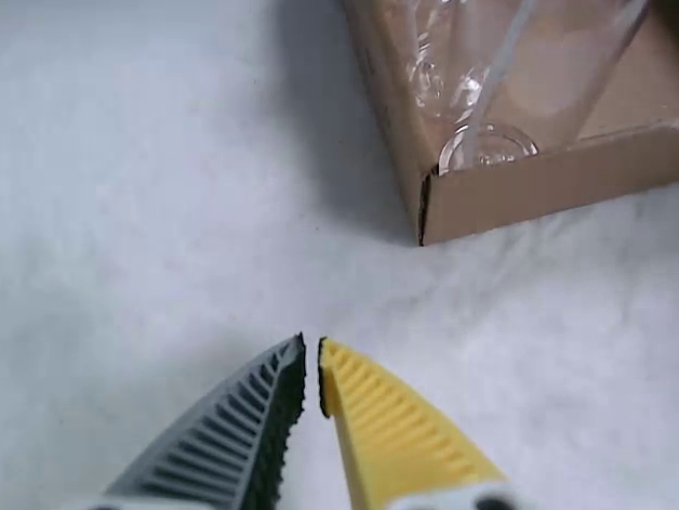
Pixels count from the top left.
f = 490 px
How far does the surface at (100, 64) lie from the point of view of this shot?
8.9 inches
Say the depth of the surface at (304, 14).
8.7 inches
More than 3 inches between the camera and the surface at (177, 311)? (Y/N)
Y
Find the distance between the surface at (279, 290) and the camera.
7.0 inches
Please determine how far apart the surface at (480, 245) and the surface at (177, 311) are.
4.5 inches
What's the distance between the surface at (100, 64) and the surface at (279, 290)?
5.6 inches
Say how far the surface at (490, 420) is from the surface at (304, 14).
7.3 inches
